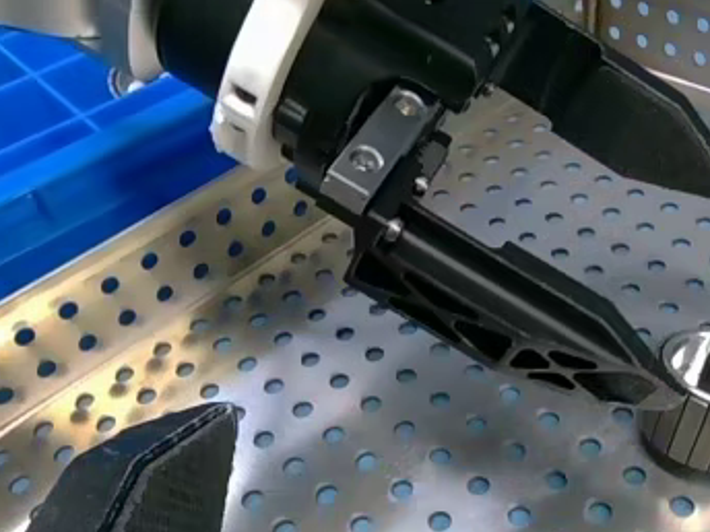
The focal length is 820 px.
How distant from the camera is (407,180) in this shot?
0.170 m

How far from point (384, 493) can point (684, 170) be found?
0.402 feet

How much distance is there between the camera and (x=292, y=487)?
8.98 inches

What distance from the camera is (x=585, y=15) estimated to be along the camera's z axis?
0.377 m

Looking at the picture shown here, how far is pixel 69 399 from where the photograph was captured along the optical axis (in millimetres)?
270

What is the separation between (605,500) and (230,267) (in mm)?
158

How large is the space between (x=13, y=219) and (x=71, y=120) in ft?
0.265

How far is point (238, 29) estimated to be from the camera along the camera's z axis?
0.600 ft

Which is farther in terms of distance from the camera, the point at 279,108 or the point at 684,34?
the point at 684,34

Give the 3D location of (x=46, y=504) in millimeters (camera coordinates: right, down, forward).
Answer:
(-28, 22, 74)

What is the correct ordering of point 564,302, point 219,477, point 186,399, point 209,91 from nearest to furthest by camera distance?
point 219,477, point 564,302, point 209,91, point 186,399

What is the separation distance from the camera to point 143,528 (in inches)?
2.93

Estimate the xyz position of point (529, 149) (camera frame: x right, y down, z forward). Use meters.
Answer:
(0.071, -0.047, 0.332)

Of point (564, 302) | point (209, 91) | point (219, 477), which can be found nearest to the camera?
point (219, 477)

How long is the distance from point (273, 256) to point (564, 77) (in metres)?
0.132

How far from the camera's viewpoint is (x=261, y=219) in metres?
0.301

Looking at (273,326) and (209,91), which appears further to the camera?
(273,326)

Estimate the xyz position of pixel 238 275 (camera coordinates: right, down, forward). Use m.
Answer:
(-0.042, 0.004, 0.303)

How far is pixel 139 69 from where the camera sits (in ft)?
0.665

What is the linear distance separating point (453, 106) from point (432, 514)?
107 mm

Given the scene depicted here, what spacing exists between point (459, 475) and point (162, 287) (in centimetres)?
12.4

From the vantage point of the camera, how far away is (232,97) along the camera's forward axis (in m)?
0.180
